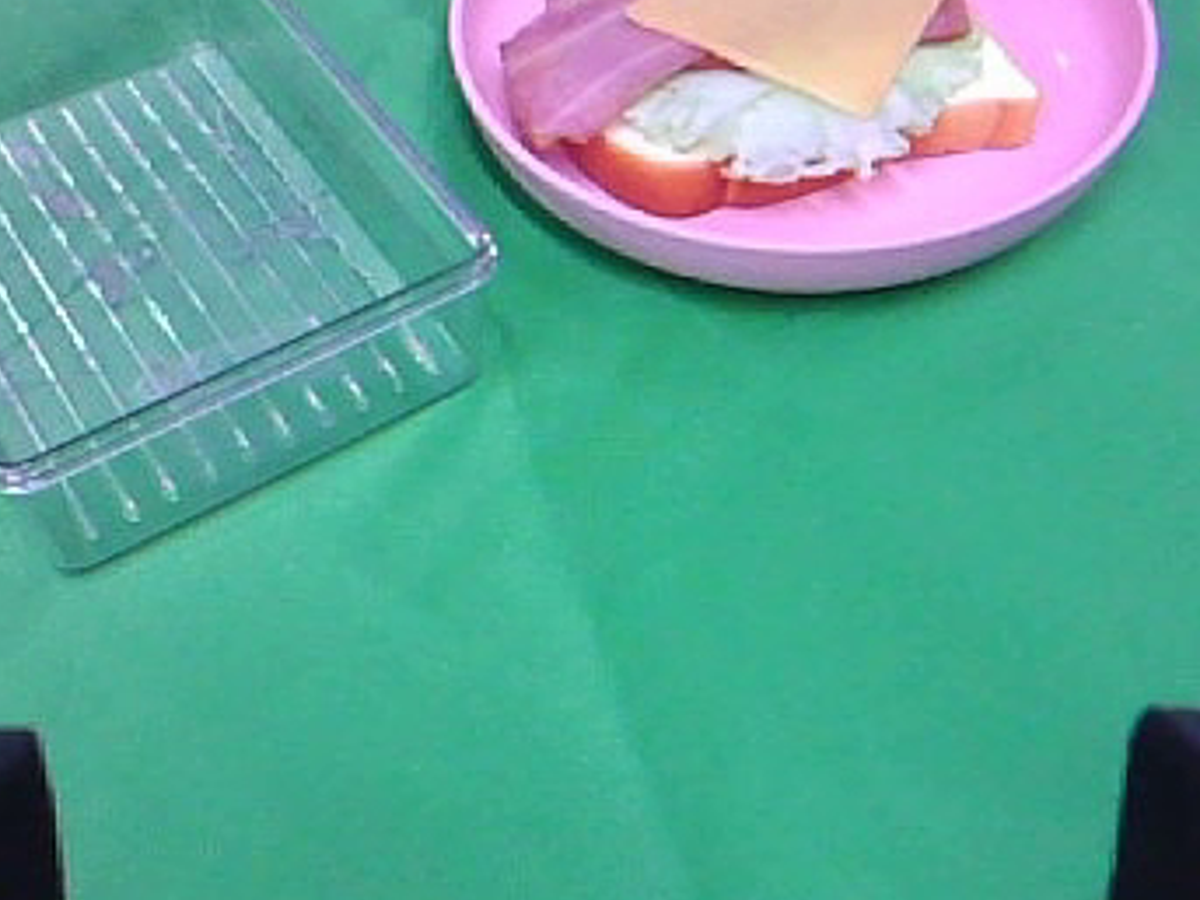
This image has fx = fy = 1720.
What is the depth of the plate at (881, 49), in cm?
50.6
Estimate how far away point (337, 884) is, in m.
0.375
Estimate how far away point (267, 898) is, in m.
0.373
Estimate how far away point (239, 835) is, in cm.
38.3
